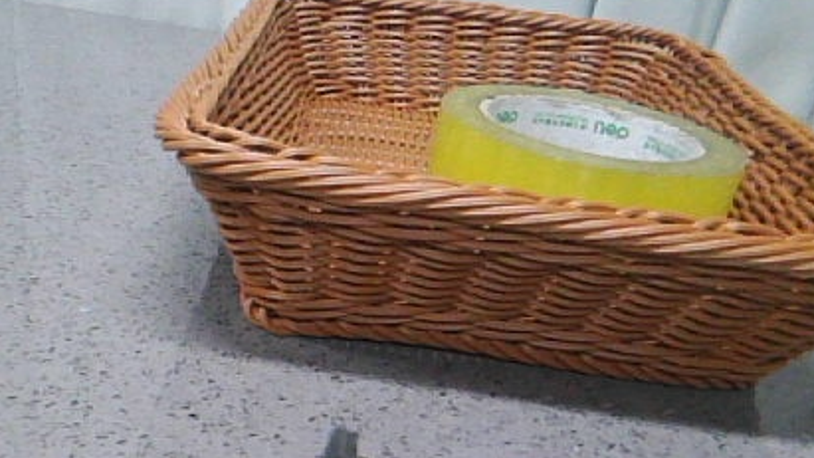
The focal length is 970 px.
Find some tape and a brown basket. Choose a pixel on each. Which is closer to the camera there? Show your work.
Tape: at (585, 125), depth ≈ 39.9 cm
Brown basket: at (300, 125), depth ≈ 49.4 cm
Compare the depths: 39.9 < 49.4
Answer: tape
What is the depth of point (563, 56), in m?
0.559
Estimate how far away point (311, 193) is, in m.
0.265
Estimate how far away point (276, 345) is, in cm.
31.4
